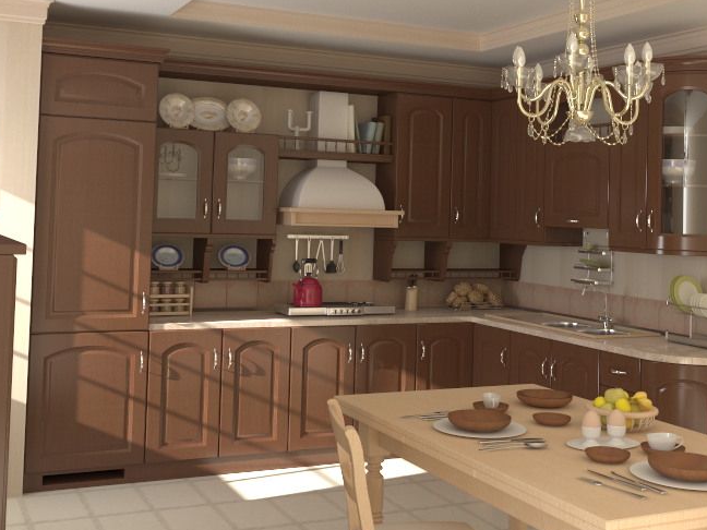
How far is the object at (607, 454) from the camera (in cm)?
275.7
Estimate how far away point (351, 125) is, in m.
6.188
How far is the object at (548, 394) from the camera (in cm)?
354.3
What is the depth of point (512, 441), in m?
2.955
